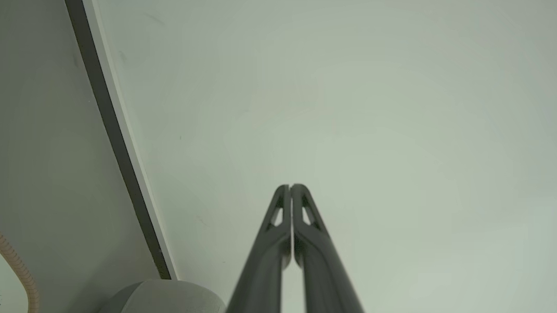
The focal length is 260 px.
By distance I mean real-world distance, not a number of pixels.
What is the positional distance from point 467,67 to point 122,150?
0.88 meters

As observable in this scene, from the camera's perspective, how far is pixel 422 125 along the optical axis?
62.2cm

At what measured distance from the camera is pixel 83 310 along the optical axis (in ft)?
1.92

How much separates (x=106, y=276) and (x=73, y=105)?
0.46 meters

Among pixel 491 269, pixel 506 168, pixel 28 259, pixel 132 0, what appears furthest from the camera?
pixel 491 269

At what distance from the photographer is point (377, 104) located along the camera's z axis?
611 mm

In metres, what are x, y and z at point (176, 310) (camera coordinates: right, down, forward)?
(-0.247, 0.373, 0.589)

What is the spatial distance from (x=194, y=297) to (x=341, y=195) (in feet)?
1.59

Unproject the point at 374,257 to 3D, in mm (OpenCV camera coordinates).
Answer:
(323, 342, 825)

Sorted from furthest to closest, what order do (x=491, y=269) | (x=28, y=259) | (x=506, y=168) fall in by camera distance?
(x=491, y=269) > (x=506, y=168) > (x=28, y=259)

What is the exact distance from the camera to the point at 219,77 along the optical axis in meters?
0.61

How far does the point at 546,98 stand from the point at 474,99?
174 mm

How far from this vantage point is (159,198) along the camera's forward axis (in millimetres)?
777

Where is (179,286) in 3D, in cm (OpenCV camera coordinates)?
(-26.9, 35.2, 66.6)

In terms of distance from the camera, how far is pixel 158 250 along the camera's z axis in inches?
34.04

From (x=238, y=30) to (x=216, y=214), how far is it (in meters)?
0.52

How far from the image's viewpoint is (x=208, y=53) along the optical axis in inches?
23.14

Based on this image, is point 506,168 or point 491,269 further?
point 491,269

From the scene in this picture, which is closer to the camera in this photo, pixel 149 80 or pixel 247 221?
pixel 149 80

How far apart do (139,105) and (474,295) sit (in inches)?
50.71

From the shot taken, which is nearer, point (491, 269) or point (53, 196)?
point (53, 196)

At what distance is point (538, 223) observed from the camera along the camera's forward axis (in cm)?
71.1

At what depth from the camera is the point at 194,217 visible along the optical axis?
0.80 meters
